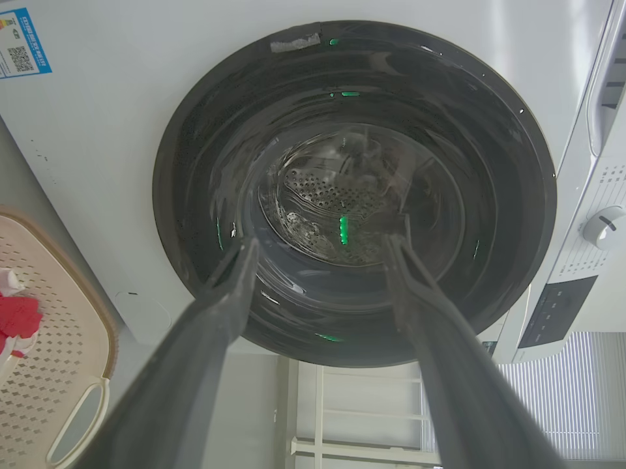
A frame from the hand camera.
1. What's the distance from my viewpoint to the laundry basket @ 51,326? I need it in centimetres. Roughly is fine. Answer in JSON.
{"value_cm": 48}
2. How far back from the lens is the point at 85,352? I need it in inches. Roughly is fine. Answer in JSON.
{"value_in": 19}
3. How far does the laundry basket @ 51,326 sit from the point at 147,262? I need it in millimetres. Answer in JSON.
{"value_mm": 157}
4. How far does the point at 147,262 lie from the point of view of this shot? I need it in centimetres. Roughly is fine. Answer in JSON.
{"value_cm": 55}
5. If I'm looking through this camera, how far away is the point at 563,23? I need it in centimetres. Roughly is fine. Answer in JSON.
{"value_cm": 27}
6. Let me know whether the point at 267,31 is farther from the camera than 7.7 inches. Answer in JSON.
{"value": true}
